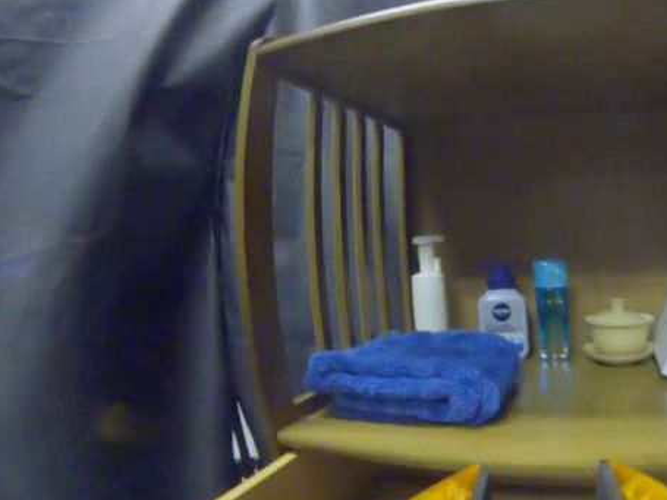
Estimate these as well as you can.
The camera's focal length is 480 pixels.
[request] how far apart the desk at (623, 428) and point (198, 228)
Use centimetres. Return JSON.
[reply] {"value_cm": 75.6}
[request] ok so the desk at (623, 428) and point (296, 352), which one is further away from the camera in this shot
Return JSON.
[reply] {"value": "point (296, 352)"}
[request] How far away does point (296, 307) sit from the point where this was shot in centimetres? Return JSON.
[reply] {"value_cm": 83.8}
[request] From the camera, how far is point (475, 434) in centimetres? Return JSON.
[reply] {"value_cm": 34.5}
[request] farther from camera: point (198, 228) than point (538, 424)? Return JSON.
[reply] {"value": true}
[request] How far from point (475, 434) is point (185, 176) in centimetres? Return JSON.
[reply] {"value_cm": 67.5}
[request] Of point (494, 241) and point (185, 176), which has the smaller depth? Return JSON.
[reply] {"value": "point (494, 241)"}
